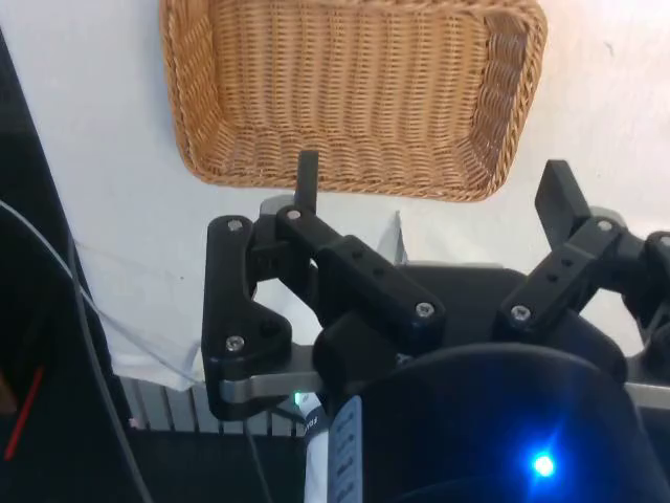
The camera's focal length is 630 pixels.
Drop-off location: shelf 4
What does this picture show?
A black robotic gripper is held over a white-covered surface, with an empty brown wicker basket in front of it.
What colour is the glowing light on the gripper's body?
Bright blue
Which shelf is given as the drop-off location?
Shelf 4
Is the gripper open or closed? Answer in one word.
Open
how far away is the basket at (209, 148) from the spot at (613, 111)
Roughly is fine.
38 cm
